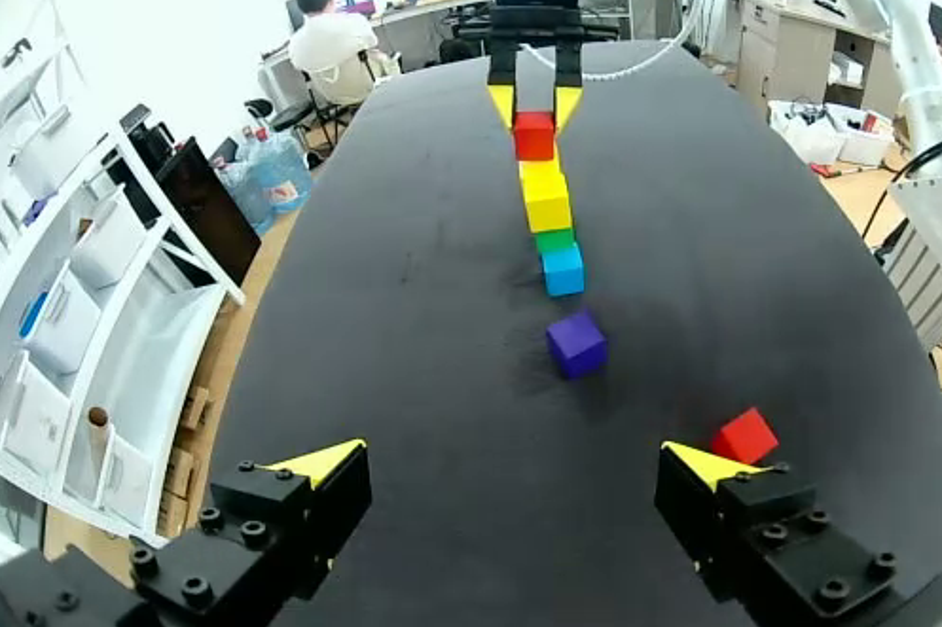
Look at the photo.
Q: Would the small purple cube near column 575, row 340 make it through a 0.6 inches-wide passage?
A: no
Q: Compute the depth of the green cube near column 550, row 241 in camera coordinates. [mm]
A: That's 310 millimeters.
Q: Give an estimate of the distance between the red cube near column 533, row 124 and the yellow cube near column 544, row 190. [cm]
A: Somewhere around 5.5 centimeters.
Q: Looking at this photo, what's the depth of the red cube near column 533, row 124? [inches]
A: It's 11.1 inches away.
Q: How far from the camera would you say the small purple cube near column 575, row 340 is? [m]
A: The depth is 0.268 meters.
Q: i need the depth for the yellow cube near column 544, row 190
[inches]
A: Roughly 10.9 inches from the viewpoint.
